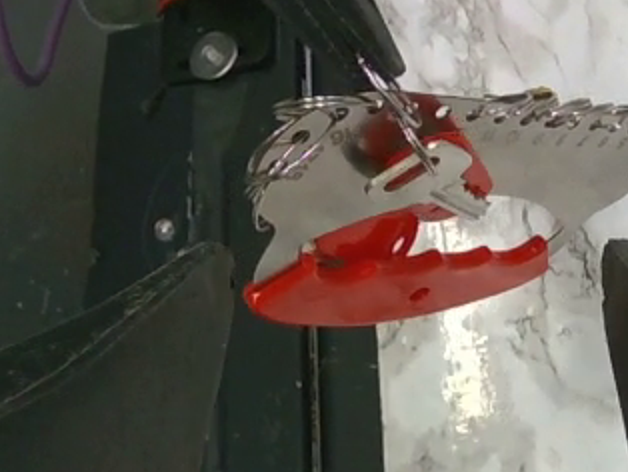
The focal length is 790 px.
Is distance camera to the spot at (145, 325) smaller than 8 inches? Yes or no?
yes
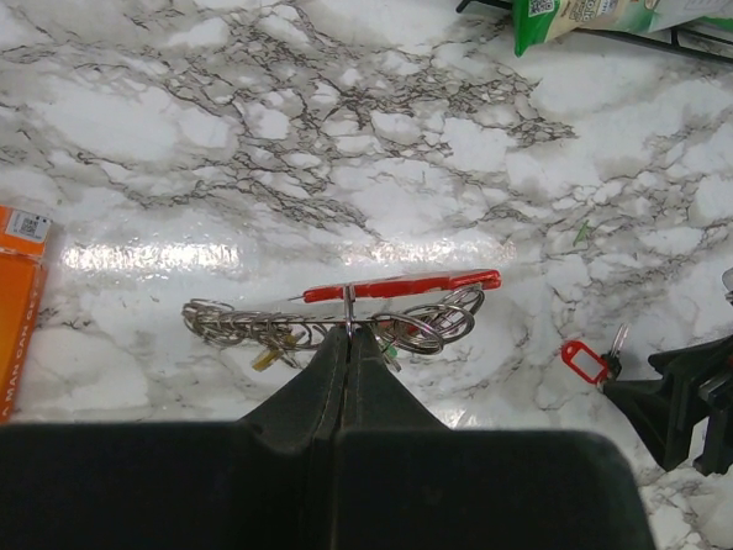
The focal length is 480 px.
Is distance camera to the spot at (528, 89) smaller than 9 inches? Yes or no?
no
